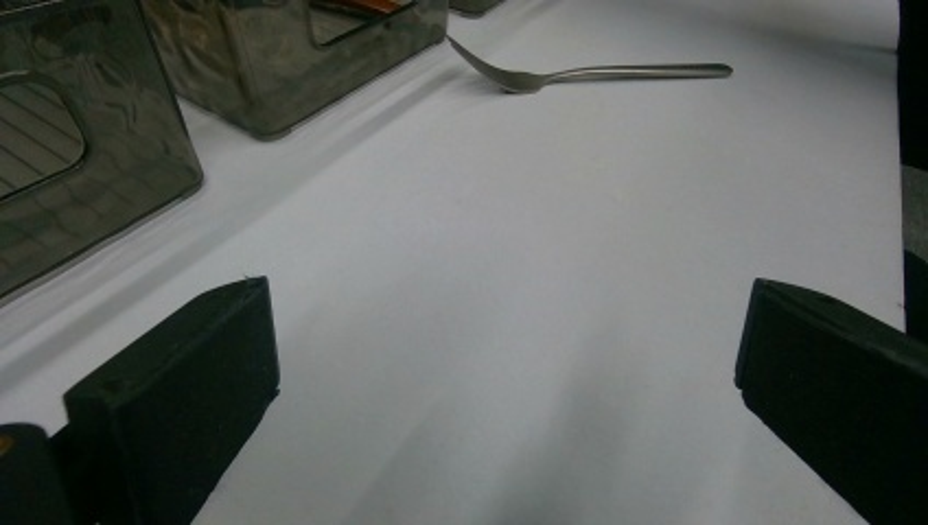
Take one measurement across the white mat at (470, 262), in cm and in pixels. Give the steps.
Actual size: about 32.5 cm
Edges: (77, 262), (900, 262)
Apparent size = 900 - 77 = 823 px
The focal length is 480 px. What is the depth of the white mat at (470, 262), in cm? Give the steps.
Depth = focal length * actual size / apparent size = 480 * 32.5 / 823 = 19.0 cm
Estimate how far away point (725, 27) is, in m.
0.35
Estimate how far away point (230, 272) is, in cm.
17.0
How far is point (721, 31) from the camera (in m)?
0.35
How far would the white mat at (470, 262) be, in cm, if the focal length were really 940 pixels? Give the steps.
Depth = focal length * actual size / apparent size = 940 * 32.5 / 823 = 37.1 cm
